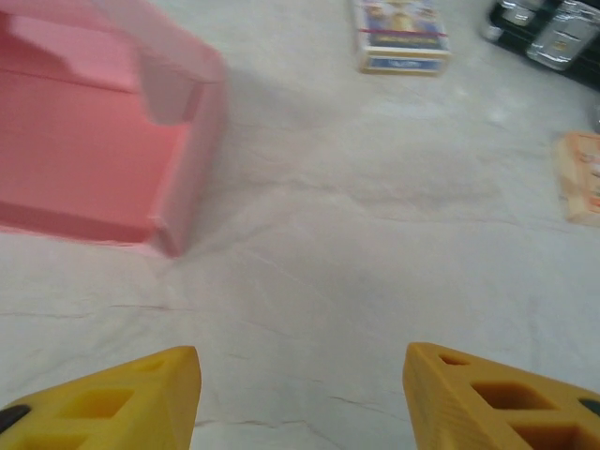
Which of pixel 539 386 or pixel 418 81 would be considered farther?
pixel 418 81

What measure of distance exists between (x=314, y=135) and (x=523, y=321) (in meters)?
0.15

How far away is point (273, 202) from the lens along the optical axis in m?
0.21

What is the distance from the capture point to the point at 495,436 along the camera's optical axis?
0.176 feet

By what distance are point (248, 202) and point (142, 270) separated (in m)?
0.07

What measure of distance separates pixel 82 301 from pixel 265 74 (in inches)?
6.92

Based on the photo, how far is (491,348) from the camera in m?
0.18

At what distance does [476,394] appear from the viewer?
6.5 centimetres

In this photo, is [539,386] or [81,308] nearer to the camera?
[539,386]

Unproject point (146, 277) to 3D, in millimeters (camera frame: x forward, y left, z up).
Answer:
(182, 74, -26)

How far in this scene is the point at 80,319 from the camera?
0.17 meters

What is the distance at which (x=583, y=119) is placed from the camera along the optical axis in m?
0.26

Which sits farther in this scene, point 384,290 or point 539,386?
point 384,290

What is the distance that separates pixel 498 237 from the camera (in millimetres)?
209

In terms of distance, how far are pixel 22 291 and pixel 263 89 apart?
176mm

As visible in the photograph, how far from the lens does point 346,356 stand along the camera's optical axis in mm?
175

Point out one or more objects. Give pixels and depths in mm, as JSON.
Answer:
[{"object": "paper box", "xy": [85, 159], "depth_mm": 207}, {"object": "small printed card pack", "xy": [403, 36], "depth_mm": 248}, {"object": "small orange tag", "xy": [583, 179], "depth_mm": 216}]

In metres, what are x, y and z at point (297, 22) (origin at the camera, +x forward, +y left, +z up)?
(0.272, -0.002, 0.152)
